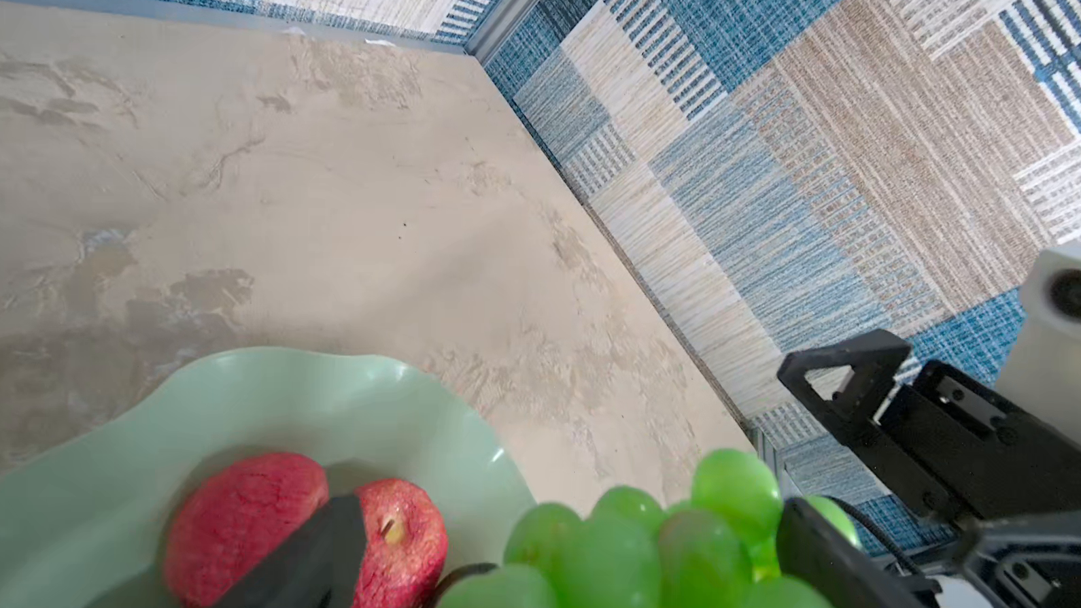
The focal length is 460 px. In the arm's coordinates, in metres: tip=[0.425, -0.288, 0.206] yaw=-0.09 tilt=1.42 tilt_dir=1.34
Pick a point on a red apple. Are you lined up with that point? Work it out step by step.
Red apple: pixel (400, 513)
Going straight down, the gripper lands at: (564, 524)
Gap right in the picture ≈ 0.023 m, after correcting for the viewing angle (in raw pixels, the point is left of the landing spot)
Gap up in the picture ≈ 0.054 m
Picture right, in the arm's axes = (cos(yaw), sin(yaw)) = (cos(-0.09), sin(-0.09)) = (0.996, -0.090)
Picture up, in the arm's axes = (-sin(yaw), cos(yaw)) = (0.090, 0.996)
Move = gap right × picture right + gap up × picture up = 0.023 × (0.996, -0.090) + 0.054 × (0.090, 0.996) = (0.028, 0.052) m
Goal = tip + move = (0.425, -0.288) + (0.028, 0.052) = (0.453, -0.236) m
Distance to move = √(0.028² + 0.052²) = 0.059 m
Lined up (within 0.02 m)? 0.059 ≥ 0.02, so no
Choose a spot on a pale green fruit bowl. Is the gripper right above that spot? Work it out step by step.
Pale green fruit bowl: pixel (56, 598)
Going straight down, the gripper lands at: (564, 524)
Gap right in the picture ≈ -0.071 m
Gap up in the picture ≈ 0.012 m, after correcting for the viewing angle (in raw pixels, the point is below the landing spot)
Picture right, in the arm's axes = (cos(yaw), sin(yaw)) = (cos(-0.09), sin(-0.09)) = (0.996, -0.090)
Picture up, in the arm's axes = (-sin(yaw), cos(yaw)) = (0.090, 0.996)
Move = gap right × picture right + gap up × picture up = -0.071 × (0.996, -0.090) + 0.012 × (0.090, 0.996) = (-0.070, 0.018) m
Goal = tip + move = (0.425, -0.288) + (-0.070, 0.018) = (0.355, -0.270) m
Distance to move = √((-0.070)² + 0.018²) = 0.072 m
Lined up (within 0.02 m)? 0.072 ≥ 0.02, so no
